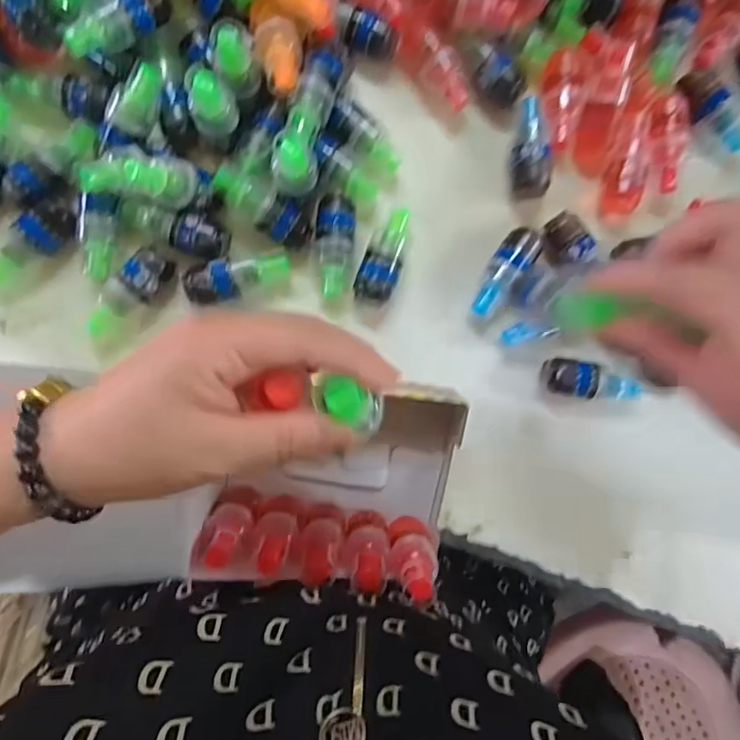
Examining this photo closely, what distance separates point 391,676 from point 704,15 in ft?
1.838

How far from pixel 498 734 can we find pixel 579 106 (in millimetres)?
429

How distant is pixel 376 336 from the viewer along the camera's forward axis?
0.399 m

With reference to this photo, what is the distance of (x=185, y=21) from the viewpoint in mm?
377

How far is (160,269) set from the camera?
0.366 meters

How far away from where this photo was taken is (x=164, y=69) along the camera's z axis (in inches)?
14.78

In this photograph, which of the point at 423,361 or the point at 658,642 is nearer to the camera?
the point at 423,361

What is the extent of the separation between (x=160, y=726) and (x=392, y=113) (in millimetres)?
426

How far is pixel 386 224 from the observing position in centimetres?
38.8

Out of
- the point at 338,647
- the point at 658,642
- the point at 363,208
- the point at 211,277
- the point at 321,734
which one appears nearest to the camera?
the point at 321,734

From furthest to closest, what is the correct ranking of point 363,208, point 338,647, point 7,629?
point 7,629 > point 363,208 > point 338,647

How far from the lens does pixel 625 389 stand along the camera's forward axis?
38.7 cm

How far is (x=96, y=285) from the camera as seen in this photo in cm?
37.1

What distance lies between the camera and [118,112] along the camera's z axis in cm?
35.6

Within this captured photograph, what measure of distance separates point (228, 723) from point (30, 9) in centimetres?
44.2

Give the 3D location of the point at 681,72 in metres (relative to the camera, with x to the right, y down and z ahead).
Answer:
(0.265, -0.254, 0.430)

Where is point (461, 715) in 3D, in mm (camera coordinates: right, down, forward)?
(38, 145, 212)

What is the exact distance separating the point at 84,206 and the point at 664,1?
0.496 metres

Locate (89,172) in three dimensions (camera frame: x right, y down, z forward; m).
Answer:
(-0.185, -0.130, 0.333)

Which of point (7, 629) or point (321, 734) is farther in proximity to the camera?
point (7, 629)

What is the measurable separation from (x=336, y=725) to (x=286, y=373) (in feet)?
0.503

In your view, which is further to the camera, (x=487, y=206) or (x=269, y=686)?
(x=487, y=206)

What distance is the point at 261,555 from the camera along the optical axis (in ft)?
1.035
